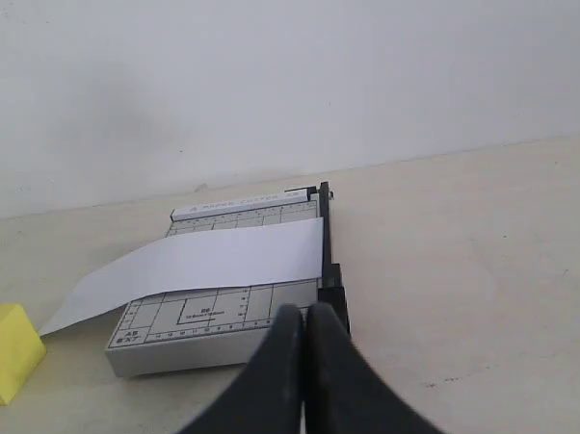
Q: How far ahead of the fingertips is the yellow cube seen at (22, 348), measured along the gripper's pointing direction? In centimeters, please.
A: 25.2 centimeters from the fingertips.
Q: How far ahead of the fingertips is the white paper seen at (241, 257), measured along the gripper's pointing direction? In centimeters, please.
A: 32.3 centimeters from the fingertips.
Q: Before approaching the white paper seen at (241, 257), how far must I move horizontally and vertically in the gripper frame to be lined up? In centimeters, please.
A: Move 6.1 centimeters to the left and 13.6 centimeters down.
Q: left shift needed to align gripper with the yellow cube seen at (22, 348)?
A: Yep
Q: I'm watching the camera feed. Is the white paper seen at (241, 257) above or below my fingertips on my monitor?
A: In the picture, the white paper seen at (241, 257) is above the fingertips.
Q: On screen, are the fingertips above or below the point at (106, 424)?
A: The fingertips appear above the point at (106, 424) in the picture.
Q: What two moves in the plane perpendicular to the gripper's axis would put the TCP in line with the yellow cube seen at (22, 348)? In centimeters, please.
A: The alignment correction needed for the yellow cube seen at (22, 348) in the gripper's own frame is 24.5 centimeters to the left and 18.8 centimeters down.
